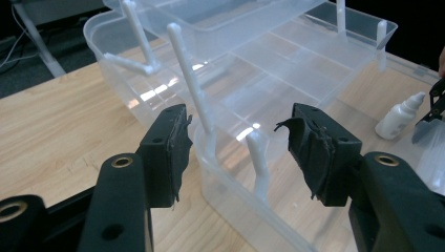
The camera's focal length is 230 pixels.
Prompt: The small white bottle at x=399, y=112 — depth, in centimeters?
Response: About 32.5 cm

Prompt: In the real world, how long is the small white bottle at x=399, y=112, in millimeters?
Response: About 86 mm

